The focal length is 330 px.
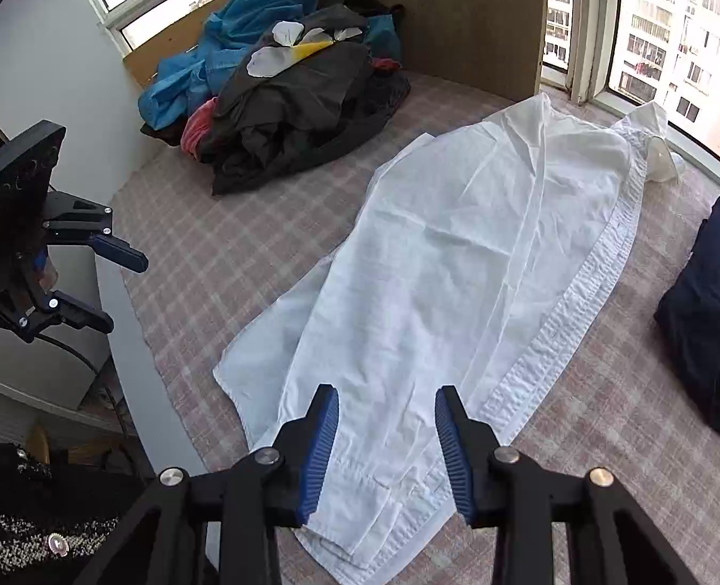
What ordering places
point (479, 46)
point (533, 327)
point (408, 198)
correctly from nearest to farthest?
point (533, 327)
point (408, 198)
point (479, 46)

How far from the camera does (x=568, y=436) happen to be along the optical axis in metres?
0.18

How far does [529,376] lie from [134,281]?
51.4cm

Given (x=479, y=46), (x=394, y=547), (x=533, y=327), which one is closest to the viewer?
(x=394, y=547)

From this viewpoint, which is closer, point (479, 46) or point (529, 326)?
point (529, 326)

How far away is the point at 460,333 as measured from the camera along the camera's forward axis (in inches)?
9.09

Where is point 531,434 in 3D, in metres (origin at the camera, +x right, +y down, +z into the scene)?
(0.120, 0.100, 0.194)

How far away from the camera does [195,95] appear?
43.1cm

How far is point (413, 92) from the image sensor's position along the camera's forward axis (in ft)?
1.40

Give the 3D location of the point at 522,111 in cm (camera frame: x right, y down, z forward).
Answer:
(17.0, -19.9, 28.4)

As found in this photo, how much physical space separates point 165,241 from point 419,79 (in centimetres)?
46.8

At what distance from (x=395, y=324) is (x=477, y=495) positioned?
0.18 metres

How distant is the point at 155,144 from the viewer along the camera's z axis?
0.62 meters

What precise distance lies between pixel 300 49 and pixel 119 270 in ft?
1.43

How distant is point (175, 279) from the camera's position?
37.7 cm

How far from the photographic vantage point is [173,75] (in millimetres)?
428

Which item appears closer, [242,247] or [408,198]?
[408,198]

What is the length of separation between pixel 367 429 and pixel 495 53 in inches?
19.53

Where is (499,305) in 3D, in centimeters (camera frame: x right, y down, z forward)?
(10.7, 0.9, 23.5)

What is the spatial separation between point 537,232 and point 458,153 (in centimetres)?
10.4

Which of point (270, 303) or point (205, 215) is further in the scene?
point (205, 215)

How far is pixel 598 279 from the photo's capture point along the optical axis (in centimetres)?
22.4

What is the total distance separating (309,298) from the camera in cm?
28.2
